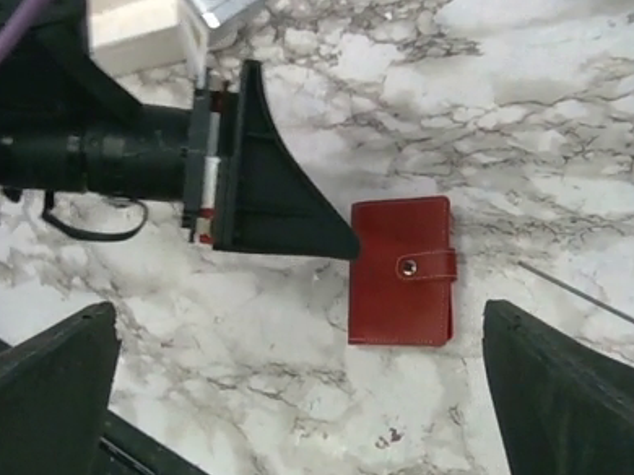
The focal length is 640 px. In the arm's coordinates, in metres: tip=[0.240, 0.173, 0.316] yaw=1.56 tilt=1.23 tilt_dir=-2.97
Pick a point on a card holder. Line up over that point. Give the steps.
Card holder: at (402, 267)
Spot straight below the gripper: (539, 391)
Offset right in the image ≈ -0.079 m
Offset up in the image ≈ 0.087 m
Image right, in the arm's axes = (cos(yaw), sin(yaw)) = (cos(1.56), sin(1.56)) = (0.011, 1.000)
Image up, in the arm's axes = (-sin(yaw), cos(yaw)) = (-1.000, 0.011)
Move = offset right × image right + offset up × image up = -0.079 × (0.011, 1.000) + 0.087 × (-1.000, 0.011) = (-0.088, -0.078) m
Target = tip + move = (0.240, 0.173) + (-0.088, -0.078) = (0.152, 0.095) m
Distance to move = √((-0.088)² + (-0.078)²) = 0.118 m
Lined up already (within 0.02 m)? 0.118 ≥ 0.02, so no
